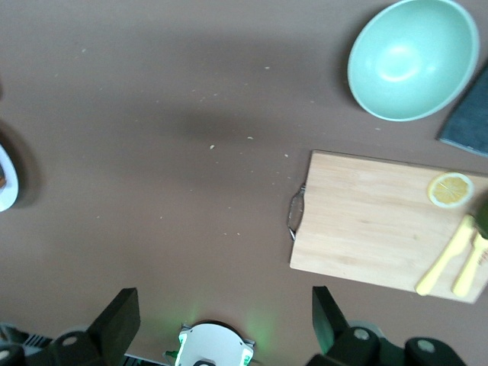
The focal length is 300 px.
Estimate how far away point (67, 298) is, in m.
0.772
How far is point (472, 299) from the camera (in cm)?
51.7
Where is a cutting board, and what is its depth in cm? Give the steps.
Position in the image: (371, 229)
Edges: (304, 205), (451, 234)
Apparent size = √((451 - 304)² + (234 - 205)²) = 150 px
Physical size ≈ 23.8 cm
Distance = focal length · physical size / apparent size = 300 · 23.8 / 150 = 47.6 cm
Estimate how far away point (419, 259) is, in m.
0.499
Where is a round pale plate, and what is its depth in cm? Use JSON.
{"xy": [9, 192], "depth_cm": 58.9}
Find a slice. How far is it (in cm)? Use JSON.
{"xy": [451, 190], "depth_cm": 43.2}
